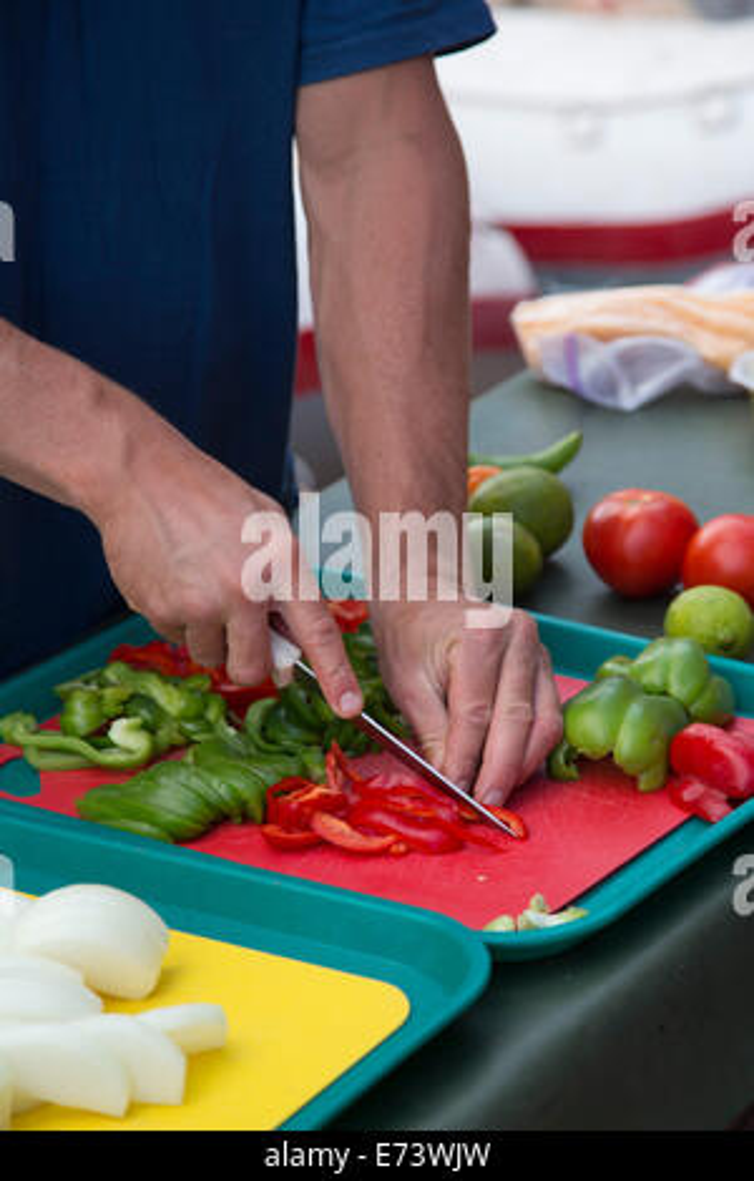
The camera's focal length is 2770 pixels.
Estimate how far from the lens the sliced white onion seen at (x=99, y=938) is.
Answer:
1.5m
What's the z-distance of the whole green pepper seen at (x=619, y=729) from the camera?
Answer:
1.8m
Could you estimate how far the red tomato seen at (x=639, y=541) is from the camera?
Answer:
2.1m
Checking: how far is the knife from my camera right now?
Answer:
1.8m
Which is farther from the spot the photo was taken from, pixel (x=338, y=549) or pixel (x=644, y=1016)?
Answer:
pixel (x=338, y=549)
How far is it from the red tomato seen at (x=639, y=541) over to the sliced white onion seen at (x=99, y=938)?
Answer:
0.8m
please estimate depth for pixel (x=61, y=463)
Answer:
1.7m
